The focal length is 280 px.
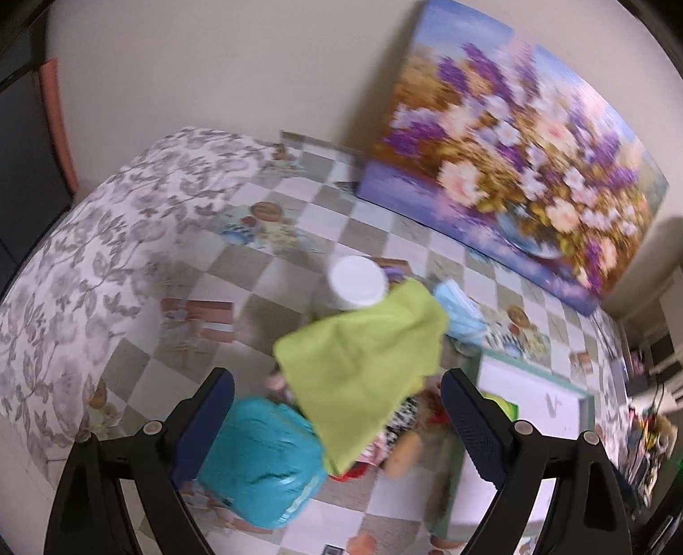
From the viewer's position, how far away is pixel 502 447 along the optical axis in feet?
0.192

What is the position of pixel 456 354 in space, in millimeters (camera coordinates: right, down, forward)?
(145, 95, 314)

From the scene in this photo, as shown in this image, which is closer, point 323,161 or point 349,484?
point 349,484

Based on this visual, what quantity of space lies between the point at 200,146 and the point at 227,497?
587 millimetres

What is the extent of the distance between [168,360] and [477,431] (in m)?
0.283

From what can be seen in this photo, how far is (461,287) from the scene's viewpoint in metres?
0.382

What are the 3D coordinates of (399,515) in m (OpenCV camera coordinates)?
(0.060, 0.236, 0.192)

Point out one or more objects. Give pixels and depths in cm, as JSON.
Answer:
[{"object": "plush toy", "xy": [404, 449], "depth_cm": 20.6}, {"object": "white-lidded jar", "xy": [359, 281], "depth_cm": 22.1}, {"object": "lime-green cloth", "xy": [364, 360], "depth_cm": 20.1}, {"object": "teal packet", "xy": [266, 462], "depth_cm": 13.9}]

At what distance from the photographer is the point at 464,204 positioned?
406 mm

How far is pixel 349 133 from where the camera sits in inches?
19.01

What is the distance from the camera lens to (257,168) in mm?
451

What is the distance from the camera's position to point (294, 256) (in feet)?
1.148

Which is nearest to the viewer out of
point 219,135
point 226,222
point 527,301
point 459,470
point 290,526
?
point 290,526

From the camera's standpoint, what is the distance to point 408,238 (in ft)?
1.374

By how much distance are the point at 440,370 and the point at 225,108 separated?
25.54 inches

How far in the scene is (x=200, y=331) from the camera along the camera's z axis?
265 mm

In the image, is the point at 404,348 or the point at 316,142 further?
the point at 316,142

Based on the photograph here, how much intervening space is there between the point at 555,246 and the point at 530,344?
0.191 meters
